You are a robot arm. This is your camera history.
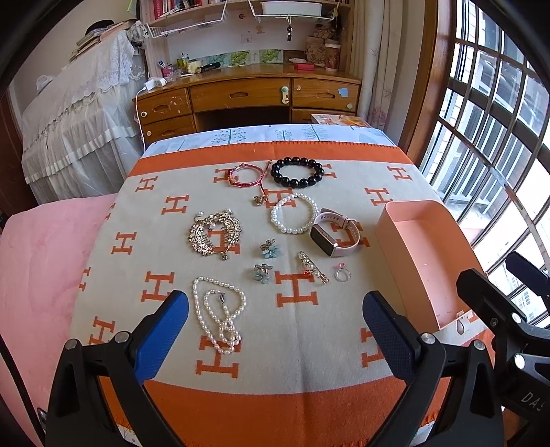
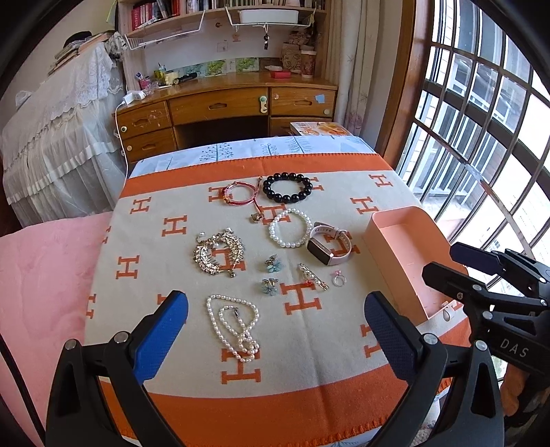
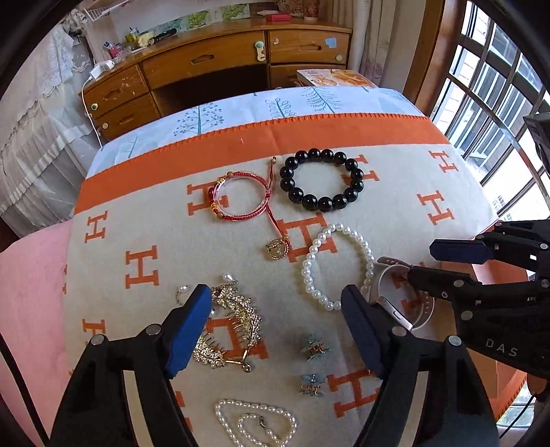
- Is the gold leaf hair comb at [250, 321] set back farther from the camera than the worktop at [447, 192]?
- no
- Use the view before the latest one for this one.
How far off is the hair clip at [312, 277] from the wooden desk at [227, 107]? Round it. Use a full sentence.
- Measured point to point, the wooden desk at [227, 107] and the hair clip at [312, 277] are 0.94 m apart.
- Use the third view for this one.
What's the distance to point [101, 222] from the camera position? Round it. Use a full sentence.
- Judging by eye, point [101, 222] is 0.22 m from the camera.
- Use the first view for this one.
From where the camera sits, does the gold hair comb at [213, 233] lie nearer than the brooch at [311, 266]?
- no
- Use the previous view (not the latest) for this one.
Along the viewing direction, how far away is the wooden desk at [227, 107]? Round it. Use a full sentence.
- The wooden desk at [227, 107] lies at roughly 0.88 m from the camera.
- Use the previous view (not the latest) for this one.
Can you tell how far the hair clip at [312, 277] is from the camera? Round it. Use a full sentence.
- In camera coordinates, the hair clip at [312, 277] has a depth of 0.28 m.
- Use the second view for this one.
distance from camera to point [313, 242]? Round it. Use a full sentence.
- The depth of point [313, 242] is 0.29 m.
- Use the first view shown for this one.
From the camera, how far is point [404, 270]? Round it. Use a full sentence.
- The distance between the lens and point [404, 270] is 0.21 m.
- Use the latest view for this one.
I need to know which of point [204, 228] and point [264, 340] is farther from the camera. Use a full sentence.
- Of point [204, 228] and point [264, 340], the one with the larger depth is point [204, 228].
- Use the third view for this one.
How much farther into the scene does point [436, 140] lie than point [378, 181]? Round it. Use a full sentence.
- The camera's distance to point [436, 140] is greater than its distance to point [378, 181] by 0.04 m.
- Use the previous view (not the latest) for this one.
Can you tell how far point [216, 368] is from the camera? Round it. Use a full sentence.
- Point [216, 368] lies at roughly 0.21 m from the camera.
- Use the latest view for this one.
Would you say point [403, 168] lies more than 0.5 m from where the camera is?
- no
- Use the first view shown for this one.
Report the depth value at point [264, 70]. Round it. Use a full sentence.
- From where the picture was taken, point [264, 70] is about 0.86 m away.
